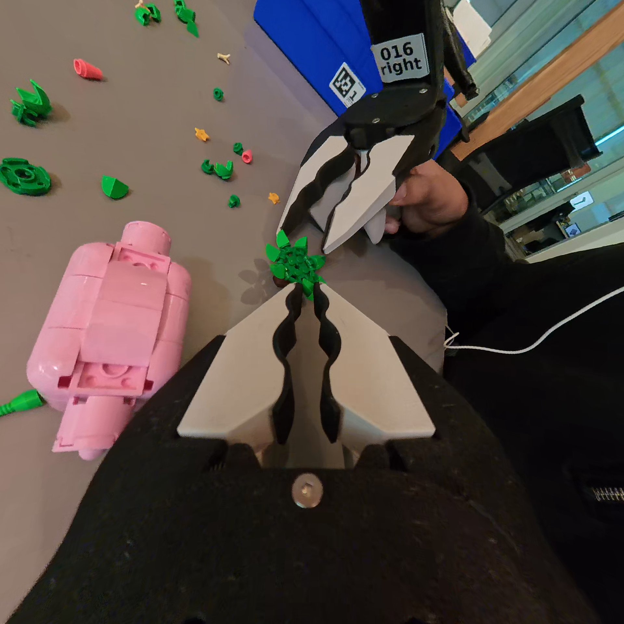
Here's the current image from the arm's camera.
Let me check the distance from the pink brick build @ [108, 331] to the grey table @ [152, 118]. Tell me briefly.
Estimated: 171 mm.

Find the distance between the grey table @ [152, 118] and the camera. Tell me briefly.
It's about 170 mm away.

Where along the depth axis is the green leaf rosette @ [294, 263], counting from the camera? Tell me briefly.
Roughly 172 mm from the viewpoint.

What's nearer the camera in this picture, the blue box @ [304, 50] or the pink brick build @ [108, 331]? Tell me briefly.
the pink brick build

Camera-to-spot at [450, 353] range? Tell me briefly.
It's roughly 304 mm from the lens.

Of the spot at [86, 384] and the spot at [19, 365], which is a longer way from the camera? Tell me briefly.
Looks like the spot at [19, 365].

